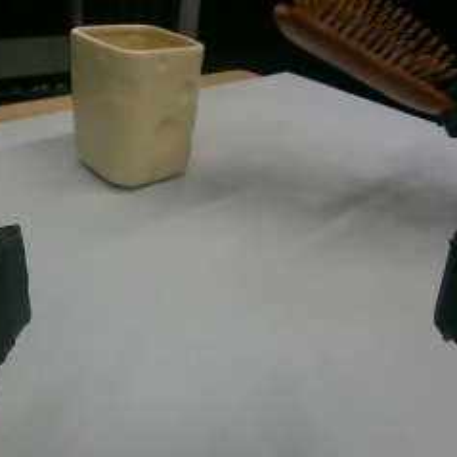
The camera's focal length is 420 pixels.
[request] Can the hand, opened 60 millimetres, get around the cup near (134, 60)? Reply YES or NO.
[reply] NO
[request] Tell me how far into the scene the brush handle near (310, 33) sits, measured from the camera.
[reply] 267 millimetres
